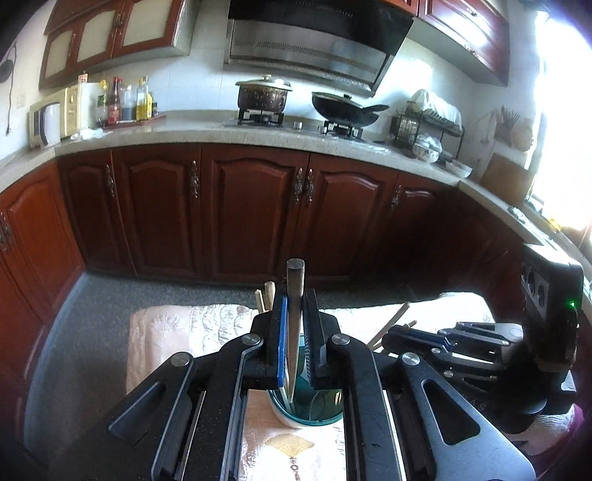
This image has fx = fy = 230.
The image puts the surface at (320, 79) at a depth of 42.1 inches.
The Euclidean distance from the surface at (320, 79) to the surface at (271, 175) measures 30.3 inches.
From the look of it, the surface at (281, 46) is 33.9 inches from the camera.
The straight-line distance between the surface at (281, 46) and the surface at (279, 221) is 36.7 inches.
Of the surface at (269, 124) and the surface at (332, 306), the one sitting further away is the surface at (332, 306).
